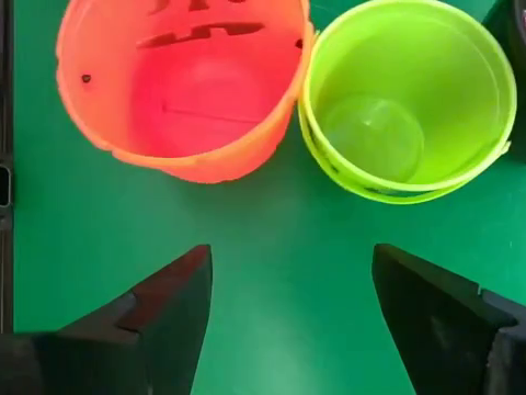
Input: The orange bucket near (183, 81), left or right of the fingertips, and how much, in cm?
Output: left 9.5
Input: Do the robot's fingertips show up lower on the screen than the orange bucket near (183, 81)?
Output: yes
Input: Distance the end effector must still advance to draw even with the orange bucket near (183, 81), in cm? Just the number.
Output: 29.3
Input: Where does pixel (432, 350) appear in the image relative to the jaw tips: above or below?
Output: below
